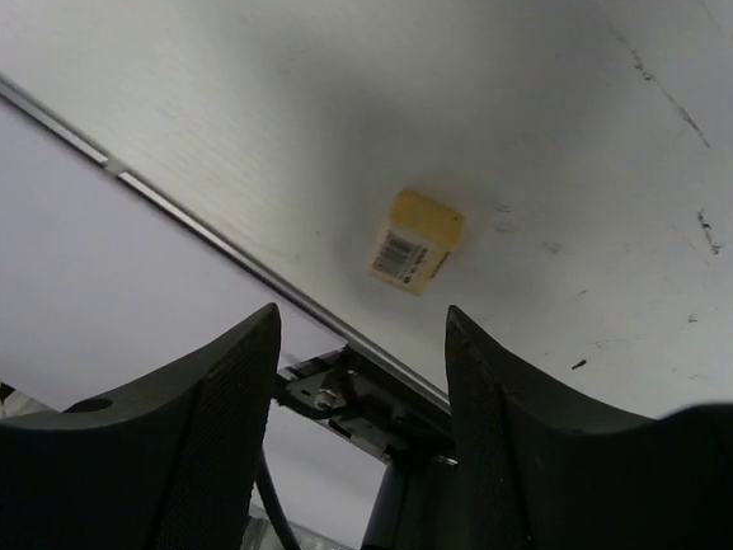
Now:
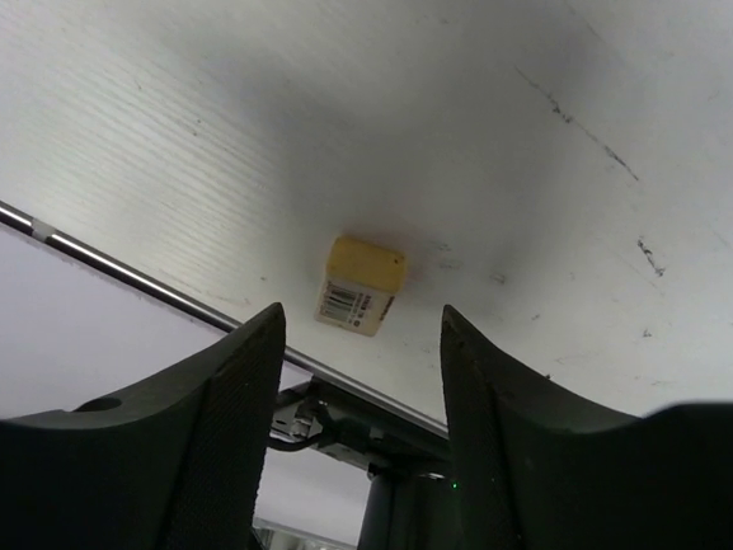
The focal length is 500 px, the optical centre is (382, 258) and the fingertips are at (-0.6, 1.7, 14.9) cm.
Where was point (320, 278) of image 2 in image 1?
[378, 230]
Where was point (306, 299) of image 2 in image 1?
[357, 257]
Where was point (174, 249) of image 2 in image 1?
[238, 196]
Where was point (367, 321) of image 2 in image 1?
[418, 278]
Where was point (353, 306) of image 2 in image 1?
[408, 260]
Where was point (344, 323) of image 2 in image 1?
[395, 279]
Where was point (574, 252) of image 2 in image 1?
[633, 222]
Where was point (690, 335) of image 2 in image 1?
out of view
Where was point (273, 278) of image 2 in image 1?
[327, 233]
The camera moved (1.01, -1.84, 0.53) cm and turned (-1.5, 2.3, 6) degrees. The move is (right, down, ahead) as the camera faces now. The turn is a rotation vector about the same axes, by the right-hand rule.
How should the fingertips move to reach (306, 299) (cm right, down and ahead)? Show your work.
In image 1: (357, 257)
Lens distortion: small
Corrected for the turn = (357, 257) rotated by (1.5, -2.3, -6) degrees = (336, 248)
Shift in y = 248 − 299 = -51 px
Pixels from centre = 248 − 258 = -10 px
Depth = (focal length × move down − pixels from centre × move ahead) / shift = (500 × (-1.84) − (-10) × 0.53) / (-51) = (-920 − (-5.3)) / (-51) = -914.7 / (-51) = 17.9 cm
Right of the camera = (x − centre x) × depth / focal length = (306 − 382) × 17.9 / 500 = -2.7 cm
Down from the camera = (y − centre y) × depth / focal length = (299 − 258) × 17.9 / 500 = 1.5 cm
Offset = (right, down, depth) − fingertips = (-2.7, 1.5, 17.9) − (-0.6, 1.7, 14.9) = (-2.1, -0.2, 3.0) cm
If I closed now, would that point be between the fingertips? no
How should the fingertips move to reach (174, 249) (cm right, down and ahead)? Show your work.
In image 1: (238, 196)
Lens distortion: small
Corrected for the turn = (238, 196) rotated by (1.5, -2.3, -6) degrees = (209, 199)
Shift in y = 199 − 249 = -50 px
Pixels from centre = 199 − 258 = -59 px
Depth = (focal length × move down − pixels from centre × move ahead) / shift = (500 × (-1.84) − (-59) × 0.53) / (-50) = (-920 − (-31.27)) / (-50) = -888.73 / (-50) = 17.8 cm
Right of the camera = (x − centre x) × depth / focal length = (174 − 382) × 17.8 / 500 = -7.4 cm
Down from the camera = (y − centre y) × depth / focal length = (249 − 258) × 17.8 / 500 = -0.3 cm
Offset = (right, down, depth) − fingertips = (-7.4, -0.3, 17.8) − (-0.6, 1.7, 14.9) = (-6.8, -2.0, 2.9) cm
If I closed now, would that point be between the fingertips? no
